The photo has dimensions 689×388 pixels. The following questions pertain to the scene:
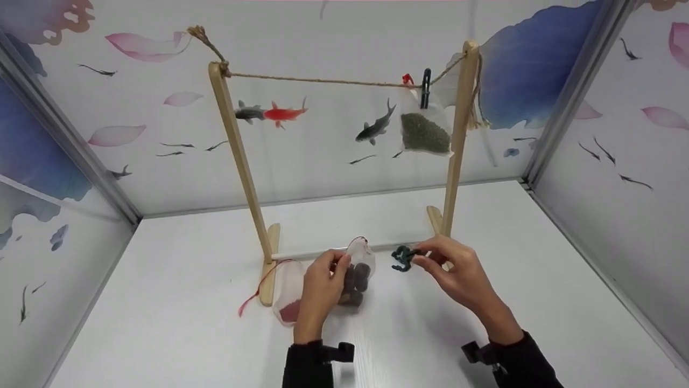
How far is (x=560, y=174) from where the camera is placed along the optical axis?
2.576 feet

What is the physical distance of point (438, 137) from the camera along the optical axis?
0.445 metres

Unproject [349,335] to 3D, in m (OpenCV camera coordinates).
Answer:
(0.020, 0.276, 0.557)

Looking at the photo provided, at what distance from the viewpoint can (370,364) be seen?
0.516 meters

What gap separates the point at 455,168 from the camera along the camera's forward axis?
1.699 feet

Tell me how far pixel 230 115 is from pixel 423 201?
59.8 cm

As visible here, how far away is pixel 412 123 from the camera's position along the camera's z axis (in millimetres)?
455

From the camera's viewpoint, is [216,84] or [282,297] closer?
[216,84]

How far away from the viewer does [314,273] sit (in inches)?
19.55

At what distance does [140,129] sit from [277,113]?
12.80 inches

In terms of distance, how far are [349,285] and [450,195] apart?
270 mm

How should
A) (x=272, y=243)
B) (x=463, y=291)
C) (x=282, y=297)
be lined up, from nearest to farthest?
(x=463, y=291), (x=282, y=297), (x=272, y=243)

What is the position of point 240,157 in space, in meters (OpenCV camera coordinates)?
(-0.157, -0.056, 0.452)

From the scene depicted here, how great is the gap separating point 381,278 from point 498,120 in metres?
0.516

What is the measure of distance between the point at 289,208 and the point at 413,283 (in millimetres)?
384

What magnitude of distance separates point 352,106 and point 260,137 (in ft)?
0.808

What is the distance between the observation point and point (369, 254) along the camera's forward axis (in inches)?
21.40

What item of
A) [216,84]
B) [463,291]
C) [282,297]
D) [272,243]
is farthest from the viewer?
[272,243]

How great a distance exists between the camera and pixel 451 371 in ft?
1.648

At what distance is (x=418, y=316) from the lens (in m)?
0.576

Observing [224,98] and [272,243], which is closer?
[224,98]

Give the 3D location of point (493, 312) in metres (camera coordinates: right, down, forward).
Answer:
(0.222, 0.172, 0.412)
